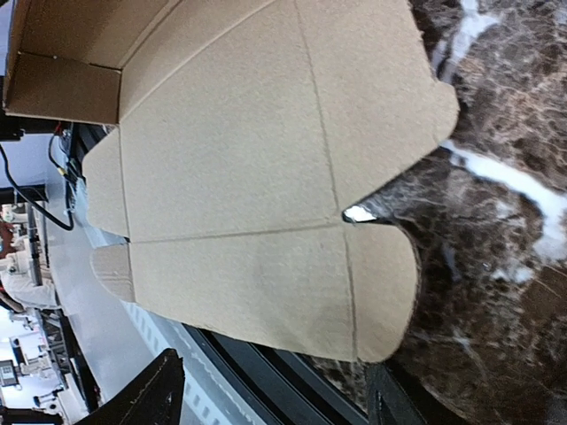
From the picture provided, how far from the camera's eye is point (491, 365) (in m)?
0.07

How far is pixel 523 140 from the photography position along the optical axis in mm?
59

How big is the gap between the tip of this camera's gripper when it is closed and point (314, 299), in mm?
28

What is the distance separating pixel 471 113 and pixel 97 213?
277mm

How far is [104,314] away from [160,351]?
5.60 inches

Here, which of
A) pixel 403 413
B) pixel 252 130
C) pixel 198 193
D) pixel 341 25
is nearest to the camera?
pixel 403 413

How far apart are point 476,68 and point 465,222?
0.04m

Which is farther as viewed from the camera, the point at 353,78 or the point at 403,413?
the point at 353,78

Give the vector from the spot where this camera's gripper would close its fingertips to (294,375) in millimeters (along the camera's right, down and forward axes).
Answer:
(8, 20, 27)

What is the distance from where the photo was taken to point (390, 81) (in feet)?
0.26

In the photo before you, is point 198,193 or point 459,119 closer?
point 459,119

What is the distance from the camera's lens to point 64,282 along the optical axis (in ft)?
1.61

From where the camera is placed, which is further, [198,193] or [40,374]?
[40,374]

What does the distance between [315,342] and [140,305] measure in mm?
153

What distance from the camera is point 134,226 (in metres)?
0.20

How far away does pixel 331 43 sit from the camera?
9.0 cm

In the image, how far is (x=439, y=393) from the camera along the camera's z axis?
0.08m

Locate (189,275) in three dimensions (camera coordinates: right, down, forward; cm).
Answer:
(-4.6, 3.4, 15.7)

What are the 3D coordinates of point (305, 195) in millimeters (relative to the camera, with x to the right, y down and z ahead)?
(10, -6, 105)

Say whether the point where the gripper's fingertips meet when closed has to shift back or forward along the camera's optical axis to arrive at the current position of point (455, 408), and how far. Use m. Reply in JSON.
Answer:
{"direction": "back", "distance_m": 0.019}

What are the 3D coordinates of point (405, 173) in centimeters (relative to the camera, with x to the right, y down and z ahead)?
(3.8, -1.2, 8.3)

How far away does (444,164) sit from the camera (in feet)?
0.25

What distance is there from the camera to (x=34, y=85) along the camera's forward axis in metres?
0.15

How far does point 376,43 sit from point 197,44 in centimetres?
9.8

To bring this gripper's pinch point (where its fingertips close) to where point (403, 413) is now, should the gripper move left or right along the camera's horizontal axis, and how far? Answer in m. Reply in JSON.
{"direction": "right", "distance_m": 0.033}

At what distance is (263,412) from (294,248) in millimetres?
97

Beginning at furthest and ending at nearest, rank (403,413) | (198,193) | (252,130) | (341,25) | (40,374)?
(40,374) > (198,193) > (252,130) > (341,25) > (403,413)
